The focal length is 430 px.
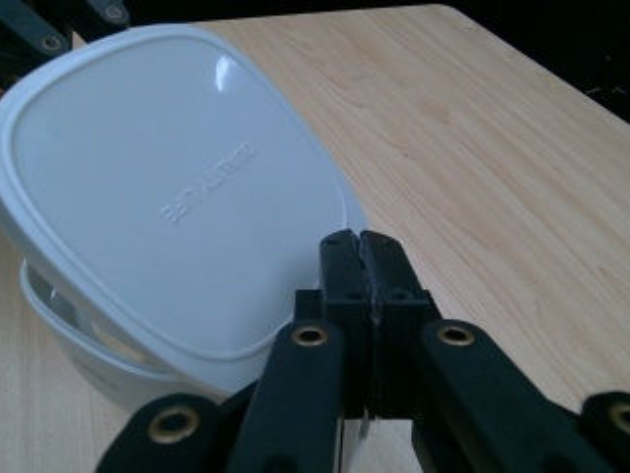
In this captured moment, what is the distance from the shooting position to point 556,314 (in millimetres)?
254

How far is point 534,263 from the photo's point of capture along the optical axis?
0.28 m

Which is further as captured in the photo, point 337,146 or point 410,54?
point 410,54

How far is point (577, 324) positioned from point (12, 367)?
30.4 centimetres

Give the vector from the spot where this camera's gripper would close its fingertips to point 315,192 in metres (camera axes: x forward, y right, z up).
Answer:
(0.045, -0.010, 0.023)

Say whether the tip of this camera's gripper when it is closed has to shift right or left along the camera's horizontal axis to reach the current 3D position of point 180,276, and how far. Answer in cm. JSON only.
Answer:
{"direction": "left", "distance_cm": 4.2}

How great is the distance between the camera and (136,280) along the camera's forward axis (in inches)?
3.66

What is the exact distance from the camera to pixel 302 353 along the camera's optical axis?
6.6 centimetres

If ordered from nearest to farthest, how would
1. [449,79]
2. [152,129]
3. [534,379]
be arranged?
[152,129] → [534,379] → [449,79]

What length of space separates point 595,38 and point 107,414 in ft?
6.03

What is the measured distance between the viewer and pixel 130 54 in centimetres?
12.0

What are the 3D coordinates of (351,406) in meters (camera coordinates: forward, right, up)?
(0.079, 0.007, -0.031)

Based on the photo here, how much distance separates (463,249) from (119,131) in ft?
0.76

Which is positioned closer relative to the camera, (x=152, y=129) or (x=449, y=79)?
(x=152, y=129)

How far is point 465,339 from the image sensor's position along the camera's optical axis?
0.227 feet

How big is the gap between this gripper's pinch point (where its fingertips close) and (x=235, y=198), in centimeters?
4.2

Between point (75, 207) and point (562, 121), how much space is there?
43.8cm

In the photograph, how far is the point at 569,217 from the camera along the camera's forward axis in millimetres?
313

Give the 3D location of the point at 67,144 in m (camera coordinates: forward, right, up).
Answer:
(0.094, -0.054, 0.020)

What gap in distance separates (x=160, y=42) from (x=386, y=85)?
321 millimetres

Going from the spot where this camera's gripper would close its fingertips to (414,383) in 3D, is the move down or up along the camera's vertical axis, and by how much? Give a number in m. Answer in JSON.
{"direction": "down", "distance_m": 0.020}

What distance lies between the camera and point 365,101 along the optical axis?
15.46 inches

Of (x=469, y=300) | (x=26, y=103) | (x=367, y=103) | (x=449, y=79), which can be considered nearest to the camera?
(x=26, y=103)

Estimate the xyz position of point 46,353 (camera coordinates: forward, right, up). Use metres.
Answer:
(0.211, -0.132, -0.058)

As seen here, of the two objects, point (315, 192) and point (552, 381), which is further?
point (552, 381)

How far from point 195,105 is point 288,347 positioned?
0.09 meters

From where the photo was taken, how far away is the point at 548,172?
13.68 inches
